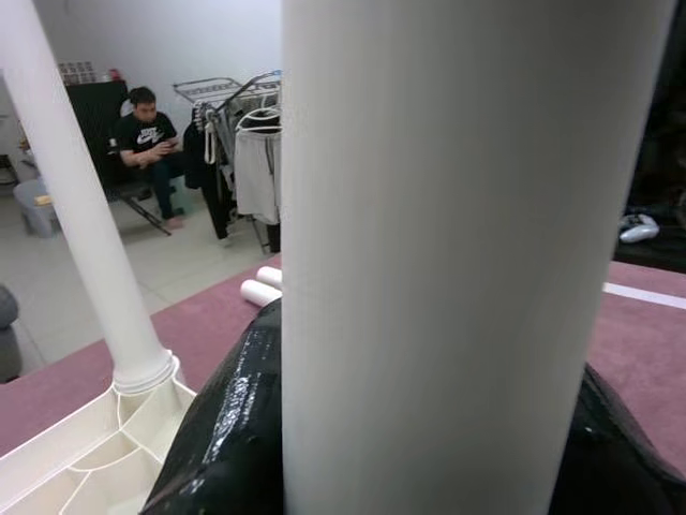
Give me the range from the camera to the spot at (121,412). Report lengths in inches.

Roughly 14.9 in.

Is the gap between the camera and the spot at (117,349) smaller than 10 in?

No.

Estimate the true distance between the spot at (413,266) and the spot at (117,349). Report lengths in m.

Roughly 0.371 m.

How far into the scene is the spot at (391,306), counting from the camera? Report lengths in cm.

Roughly 6.2 cm.

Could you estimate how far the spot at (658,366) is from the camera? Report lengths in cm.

Roughly 35.6 cm.

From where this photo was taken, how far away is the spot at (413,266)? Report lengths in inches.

Roughly 2.4 in.

